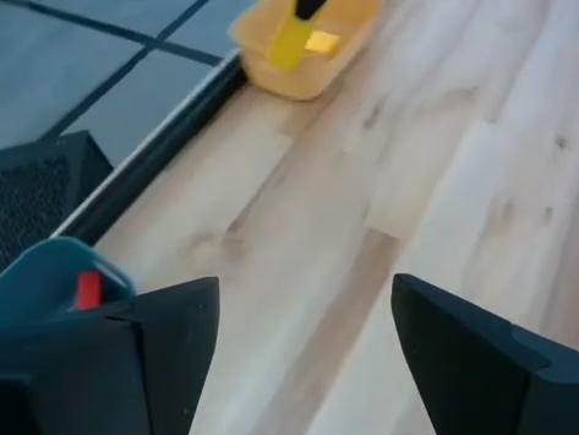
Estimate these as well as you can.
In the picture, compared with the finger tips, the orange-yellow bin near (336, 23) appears higher.
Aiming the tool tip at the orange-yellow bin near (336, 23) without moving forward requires 6.3 centimeters right and 11.5 centimeters up.
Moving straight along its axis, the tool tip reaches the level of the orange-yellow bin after 38.7 centimeters.
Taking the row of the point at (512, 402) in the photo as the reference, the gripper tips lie above it.
